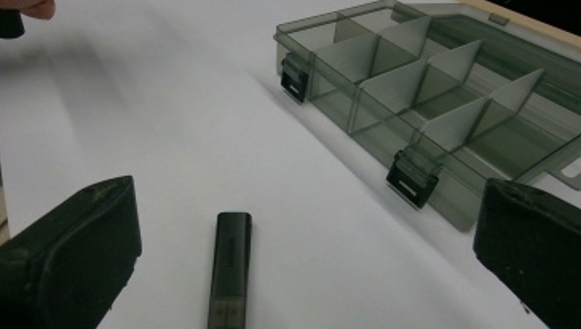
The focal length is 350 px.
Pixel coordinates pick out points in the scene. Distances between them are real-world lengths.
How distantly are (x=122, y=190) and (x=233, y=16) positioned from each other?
1.134ft

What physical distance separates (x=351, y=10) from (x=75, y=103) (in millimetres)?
238

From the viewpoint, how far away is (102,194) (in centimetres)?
7.1

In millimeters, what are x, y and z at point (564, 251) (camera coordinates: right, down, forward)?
(51, 16, 66)

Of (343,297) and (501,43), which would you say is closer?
(343,297)

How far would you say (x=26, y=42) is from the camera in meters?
0.31

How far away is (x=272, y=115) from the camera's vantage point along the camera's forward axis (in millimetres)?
259

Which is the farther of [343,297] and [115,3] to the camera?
[115,3]

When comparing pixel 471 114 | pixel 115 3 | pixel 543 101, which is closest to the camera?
pixel 471 114

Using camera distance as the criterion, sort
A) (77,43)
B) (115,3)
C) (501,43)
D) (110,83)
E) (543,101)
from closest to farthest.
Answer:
(543,101) < (110,83) < (77,43) < (501,43) < (115,3)

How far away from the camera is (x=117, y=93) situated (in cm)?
26.6

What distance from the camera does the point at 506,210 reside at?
7.7 centimetres

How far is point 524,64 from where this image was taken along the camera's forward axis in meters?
0.25

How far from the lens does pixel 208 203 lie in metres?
0.20

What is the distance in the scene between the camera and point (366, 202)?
20.7 centimetres

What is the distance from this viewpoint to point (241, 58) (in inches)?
12.38

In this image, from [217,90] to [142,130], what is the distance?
2.72 inches

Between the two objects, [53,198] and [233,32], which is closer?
[53,198]

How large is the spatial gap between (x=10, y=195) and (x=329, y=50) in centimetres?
22.3

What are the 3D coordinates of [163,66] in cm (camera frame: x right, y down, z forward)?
(-11.1, -8.6, 29.8)

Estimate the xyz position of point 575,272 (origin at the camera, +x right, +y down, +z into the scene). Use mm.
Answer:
(52, 20, 64)

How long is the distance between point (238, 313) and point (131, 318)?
0.05 metres

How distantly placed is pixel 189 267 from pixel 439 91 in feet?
0.65
